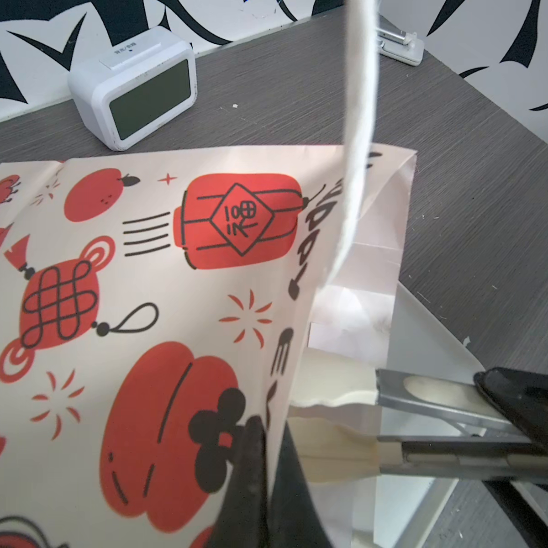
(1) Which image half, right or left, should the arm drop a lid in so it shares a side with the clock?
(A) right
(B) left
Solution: (B)
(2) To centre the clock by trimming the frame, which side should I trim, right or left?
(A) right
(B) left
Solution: (A)
